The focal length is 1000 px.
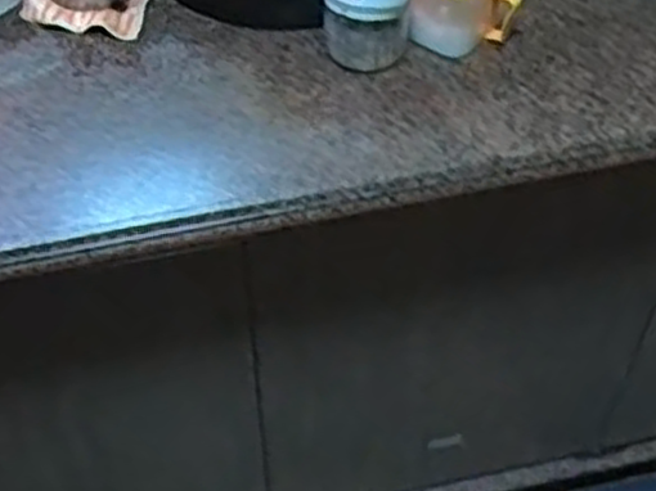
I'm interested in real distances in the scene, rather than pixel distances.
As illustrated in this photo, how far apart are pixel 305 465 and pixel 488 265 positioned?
0.411m

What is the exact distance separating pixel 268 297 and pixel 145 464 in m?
0.363

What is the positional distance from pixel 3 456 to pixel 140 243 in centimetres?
51.4

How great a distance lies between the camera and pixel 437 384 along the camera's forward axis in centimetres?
132.0

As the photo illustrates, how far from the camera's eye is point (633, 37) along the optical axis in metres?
1.061

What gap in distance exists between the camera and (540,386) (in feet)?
4.494

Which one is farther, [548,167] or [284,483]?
[284,483]

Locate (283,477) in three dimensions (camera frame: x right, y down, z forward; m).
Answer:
(-0.061, 0.311, 1.375)

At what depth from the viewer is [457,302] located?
1187 millimetres

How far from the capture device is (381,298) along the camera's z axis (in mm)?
1130

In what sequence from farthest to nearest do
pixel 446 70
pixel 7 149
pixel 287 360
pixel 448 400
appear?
pixel 448 400, pixel 287 360, pixel 446 70, pixel 7 149

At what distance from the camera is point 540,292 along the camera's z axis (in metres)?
1.216

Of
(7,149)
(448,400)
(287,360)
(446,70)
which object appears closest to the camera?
(7,149)

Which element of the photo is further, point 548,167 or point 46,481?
point 46,481

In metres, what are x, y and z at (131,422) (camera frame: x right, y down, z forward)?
(-0.239, 0.214, 1.229)

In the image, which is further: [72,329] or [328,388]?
[328,388]

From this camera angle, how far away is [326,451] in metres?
1.360

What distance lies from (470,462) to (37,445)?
60.7 cm

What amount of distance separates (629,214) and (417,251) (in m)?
0.241

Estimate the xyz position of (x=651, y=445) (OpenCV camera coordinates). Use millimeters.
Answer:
(482, 297, 1561)

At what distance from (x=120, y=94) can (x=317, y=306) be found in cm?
31.3

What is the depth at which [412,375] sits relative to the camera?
4.227 ft

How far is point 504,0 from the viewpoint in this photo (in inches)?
40.10
